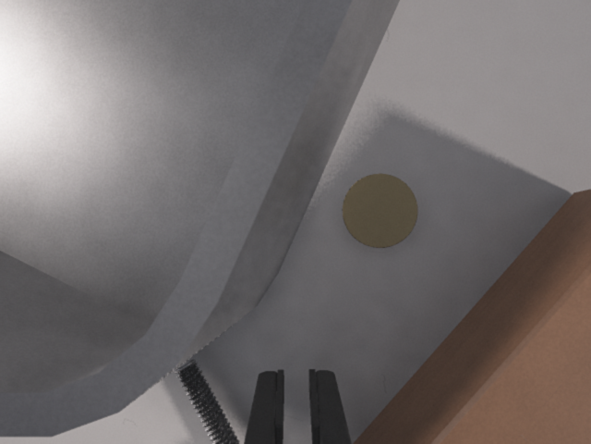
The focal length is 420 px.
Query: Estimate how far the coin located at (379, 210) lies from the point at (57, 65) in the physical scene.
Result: 5.1 inches
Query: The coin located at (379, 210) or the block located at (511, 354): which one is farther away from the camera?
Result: the coin
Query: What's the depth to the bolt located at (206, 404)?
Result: 5.3 inches
